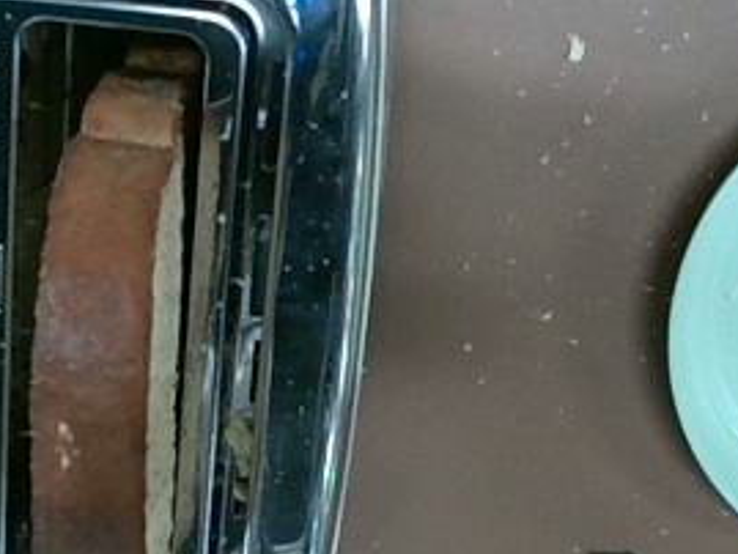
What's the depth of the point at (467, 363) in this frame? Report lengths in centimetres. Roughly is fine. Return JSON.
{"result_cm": 41}
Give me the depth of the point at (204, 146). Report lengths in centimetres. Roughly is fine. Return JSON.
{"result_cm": 20}
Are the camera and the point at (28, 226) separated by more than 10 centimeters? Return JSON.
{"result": true}
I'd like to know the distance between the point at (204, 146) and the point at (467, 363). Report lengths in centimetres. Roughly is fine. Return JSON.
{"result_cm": 23}
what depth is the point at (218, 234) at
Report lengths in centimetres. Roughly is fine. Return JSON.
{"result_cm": 21}
